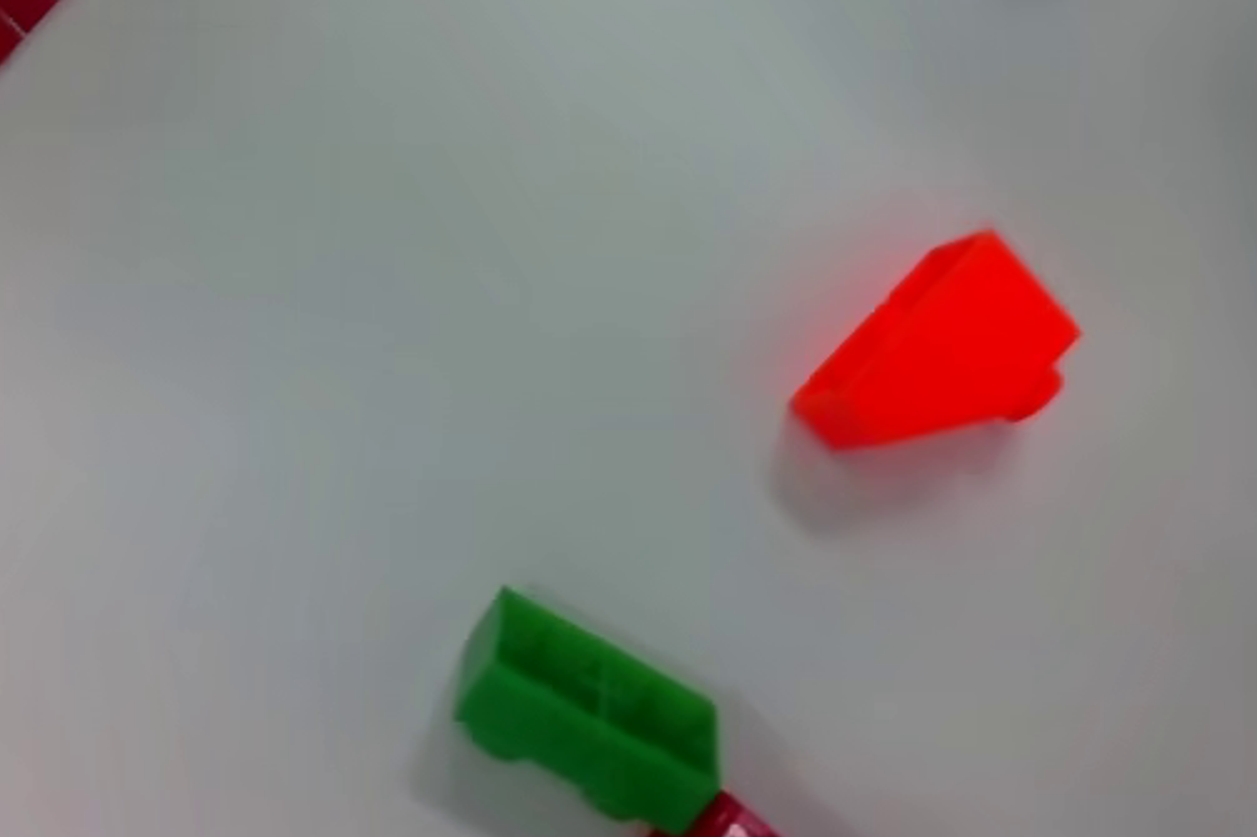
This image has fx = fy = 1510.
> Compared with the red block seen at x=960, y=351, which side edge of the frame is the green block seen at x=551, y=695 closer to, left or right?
Left.
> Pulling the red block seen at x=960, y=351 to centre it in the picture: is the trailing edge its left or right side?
Right.
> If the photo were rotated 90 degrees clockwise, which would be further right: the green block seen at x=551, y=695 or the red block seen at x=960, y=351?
The red block.
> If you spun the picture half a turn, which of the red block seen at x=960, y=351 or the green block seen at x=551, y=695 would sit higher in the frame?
The green block.
